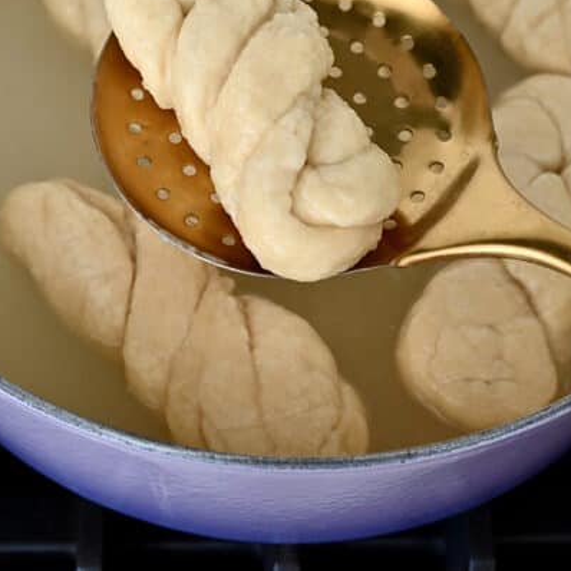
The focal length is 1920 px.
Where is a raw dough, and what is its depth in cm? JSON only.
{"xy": [248, 89], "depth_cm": 52.7}
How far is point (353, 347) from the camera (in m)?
0.585
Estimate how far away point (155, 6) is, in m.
0.547
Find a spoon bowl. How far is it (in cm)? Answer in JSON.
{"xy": [366, 75], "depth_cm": 58.6}
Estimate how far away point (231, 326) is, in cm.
56.4
